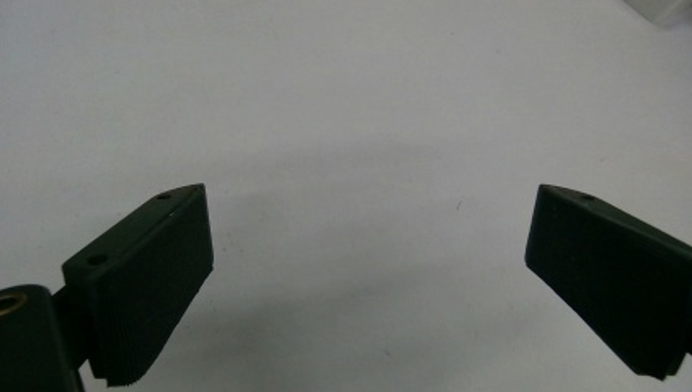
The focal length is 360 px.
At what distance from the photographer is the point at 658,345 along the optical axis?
7.1cm

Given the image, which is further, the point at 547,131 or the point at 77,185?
the point at 547,131

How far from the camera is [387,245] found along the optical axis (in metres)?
0.15

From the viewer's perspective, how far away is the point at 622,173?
17.8 centimetres

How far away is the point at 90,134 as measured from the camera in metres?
0.14

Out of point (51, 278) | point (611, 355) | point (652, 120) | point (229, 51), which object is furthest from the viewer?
point (652, 120)

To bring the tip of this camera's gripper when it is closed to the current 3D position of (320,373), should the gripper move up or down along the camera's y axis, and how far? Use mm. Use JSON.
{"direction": "down", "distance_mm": 54}

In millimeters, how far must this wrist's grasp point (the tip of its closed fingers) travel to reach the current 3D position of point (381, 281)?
37

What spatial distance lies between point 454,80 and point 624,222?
12.8 centimetres

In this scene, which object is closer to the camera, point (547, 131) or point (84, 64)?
point (84, 64)

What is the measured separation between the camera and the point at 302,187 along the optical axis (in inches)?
5.90

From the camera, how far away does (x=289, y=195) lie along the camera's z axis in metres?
0.15

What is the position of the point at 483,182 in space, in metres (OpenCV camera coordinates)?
(0.064, -0.007, 0.166)

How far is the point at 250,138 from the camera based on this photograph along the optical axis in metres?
0.15

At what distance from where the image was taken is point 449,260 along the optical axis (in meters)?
0.15

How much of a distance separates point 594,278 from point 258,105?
0.462ft

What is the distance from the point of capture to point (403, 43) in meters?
0.19

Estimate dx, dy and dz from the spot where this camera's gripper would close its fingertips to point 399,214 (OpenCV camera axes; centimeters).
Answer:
(1.3, 0.0, 3.9)

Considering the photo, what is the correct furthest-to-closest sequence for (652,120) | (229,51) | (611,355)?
(652,120) → (229,51) → (611,355)

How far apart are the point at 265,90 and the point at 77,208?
9.0cm

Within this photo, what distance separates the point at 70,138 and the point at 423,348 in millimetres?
162

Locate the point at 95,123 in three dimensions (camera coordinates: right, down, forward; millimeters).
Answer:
(-104, -30, 146)

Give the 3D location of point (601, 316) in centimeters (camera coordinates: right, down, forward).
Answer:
(6.0, 2.8, 8.2)

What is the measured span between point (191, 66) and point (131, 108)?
34 mm

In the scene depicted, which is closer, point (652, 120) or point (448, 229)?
point (448, 229)

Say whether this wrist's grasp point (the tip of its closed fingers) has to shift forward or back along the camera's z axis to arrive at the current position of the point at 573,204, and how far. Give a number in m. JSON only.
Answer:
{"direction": "back", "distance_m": 0.027}
